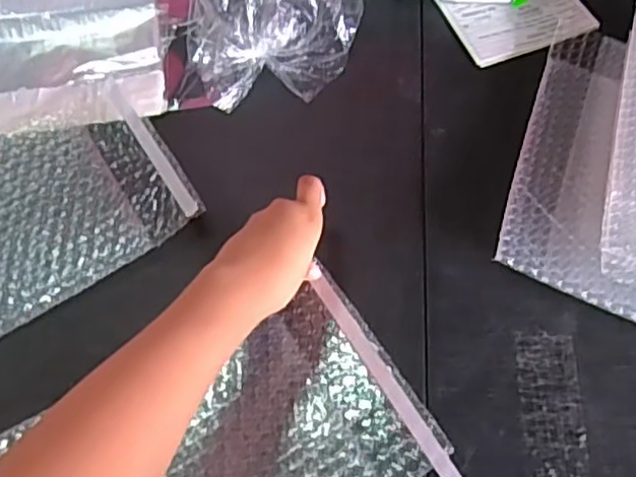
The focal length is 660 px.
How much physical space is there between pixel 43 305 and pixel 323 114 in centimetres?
29.7

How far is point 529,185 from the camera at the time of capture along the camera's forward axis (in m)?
0.577

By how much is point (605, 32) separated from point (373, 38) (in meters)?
0.243

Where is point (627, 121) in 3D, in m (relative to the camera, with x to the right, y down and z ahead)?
(0.284, -0.108, 0.588)

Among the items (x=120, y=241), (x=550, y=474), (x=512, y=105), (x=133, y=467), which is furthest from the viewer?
(x=512, y=105)

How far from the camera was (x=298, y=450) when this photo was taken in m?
0.492

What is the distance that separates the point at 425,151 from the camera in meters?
0.612

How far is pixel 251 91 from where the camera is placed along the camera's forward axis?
0.632 metres

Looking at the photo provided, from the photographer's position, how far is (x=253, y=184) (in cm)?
59.4

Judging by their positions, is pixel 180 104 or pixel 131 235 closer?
pixel 131 235

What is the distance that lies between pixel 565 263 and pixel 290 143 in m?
0.266

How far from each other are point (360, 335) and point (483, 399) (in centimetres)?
10.8

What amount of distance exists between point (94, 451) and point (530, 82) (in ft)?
1.685

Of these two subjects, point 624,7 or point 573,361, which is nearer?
point 573,361

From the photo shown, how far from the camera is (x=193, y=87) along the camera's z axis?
25.15 inches

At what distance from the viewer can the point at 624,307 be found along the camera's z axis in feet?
1.736

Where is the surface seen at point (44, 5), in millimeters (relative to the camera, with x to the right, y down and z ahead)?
(-276, -236, 661)

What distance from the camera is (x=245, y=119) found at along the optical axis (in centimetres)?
62.1

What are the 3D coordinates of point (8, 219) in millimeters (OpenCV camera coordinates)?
(-261, -17, 568)

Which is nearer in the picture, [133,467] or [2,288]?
[133,467]

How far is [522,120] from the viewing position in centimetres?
61.3

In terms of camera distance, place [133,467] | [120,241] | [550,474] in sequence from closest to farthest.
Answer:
[133,467]
[550,474]
[120,241]

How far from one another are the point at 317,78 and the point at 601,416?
1.282ft
